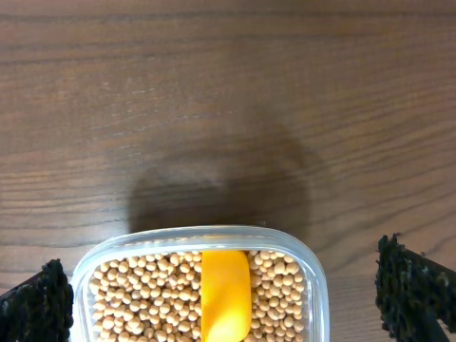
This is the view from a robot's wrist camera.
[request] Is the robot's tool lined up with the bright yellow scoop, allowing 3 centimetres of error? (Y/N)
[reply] N
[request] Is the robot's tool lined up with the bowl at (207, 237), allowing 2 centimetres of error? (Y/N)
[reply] N
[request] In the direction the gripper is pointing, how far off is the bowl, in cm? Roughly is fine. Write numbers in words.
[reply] eight centimetres
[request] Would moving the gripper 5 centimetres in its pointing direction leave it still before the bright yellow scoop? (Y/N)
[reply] Y
